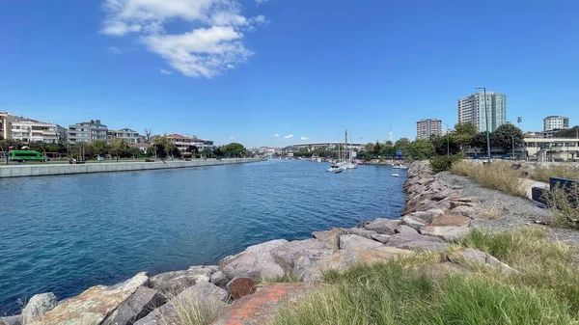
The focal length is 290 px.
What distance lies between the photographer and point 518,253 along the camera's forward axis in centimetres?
506

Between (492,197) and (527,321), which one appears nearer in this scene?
(527,321)

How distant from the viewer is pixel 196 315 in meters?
3.88

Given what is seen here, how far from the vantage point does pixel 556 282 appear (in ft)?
11.2

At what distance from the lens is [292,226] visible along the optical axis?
1650 cm

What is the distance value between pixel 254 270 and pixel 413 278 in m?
4.27

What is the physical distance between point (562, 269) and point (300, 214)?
53.5 ft

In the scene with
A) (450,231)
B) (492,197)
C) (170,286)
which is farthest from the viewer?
(492,197)

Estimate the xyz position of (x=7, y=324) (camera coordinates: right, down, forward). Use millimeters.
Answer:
(-5369, 3084, 5594)

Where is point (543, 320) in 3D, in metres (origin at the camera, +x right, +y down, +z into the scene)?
(1.89, 1.18, 2.19)

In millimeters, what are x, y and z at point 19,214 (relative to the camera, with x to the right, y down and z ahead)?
(-17784, 3436, 19391)

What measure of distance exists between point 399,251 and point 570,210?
4.91 metres

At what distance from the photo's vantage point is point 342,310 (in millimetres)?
2791

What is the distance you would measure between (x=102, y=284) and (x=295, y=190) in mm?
25678

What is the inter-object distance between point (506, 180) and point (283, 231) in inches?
478

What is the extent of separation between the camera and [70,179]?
44.5 m

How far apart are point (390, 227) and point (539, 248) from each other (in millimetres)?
5249

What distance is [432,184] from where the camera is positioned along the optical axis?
22.9 metres

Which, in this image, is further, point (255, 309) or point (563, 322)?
point (255, 309)

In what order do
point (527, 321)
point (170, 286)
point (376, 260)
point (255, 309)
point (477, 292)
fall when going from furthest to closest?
point (170, 286) > point (376, 260) > point (255, 309) > point (477, 292) > point (527, 321)

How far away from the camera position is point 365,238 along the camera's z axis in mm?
8508

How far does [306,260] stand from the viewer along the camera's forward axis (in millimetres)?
6574

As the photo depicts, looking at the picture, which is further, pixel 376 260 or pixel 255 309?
pixel 376 260
